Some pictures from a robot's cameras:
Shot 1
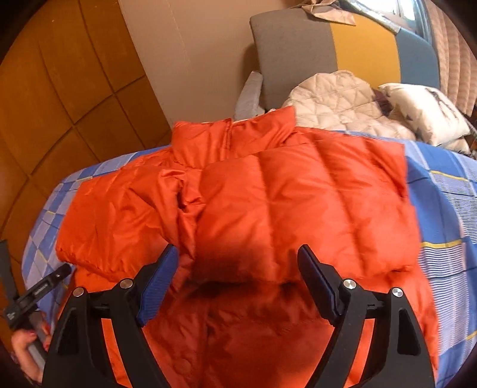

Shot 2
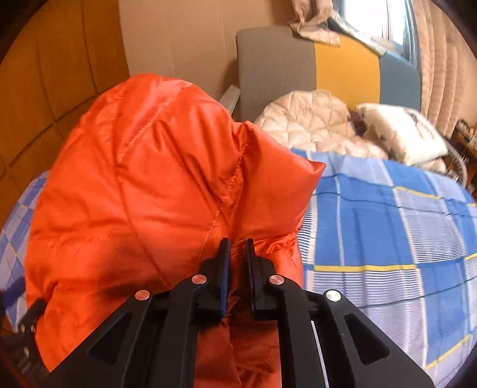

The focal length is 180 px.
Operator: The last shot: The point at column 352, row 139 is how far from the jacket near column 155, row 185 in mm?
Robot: 748 millimetres.
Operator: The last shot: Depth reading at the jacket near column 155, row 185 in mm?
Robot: 107 millimetres.
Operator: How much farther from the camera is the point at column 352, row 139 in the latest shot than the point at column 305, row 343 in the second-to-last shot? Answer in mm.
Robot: 514 millimetres.
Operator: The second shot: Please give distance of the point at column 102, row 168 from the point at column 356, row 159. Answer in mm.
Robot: 397 millimetres.
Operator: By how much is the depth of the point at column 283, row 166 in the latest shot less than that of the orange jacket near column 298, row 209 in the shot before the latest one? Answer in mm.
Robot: 34 millimetres.
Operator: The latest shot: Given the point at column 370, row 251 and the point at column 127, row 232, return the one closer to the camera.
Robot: The point at column 127, row 232.
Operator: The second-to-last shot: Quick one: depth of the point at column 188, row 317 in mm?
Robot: 132 millimetres.
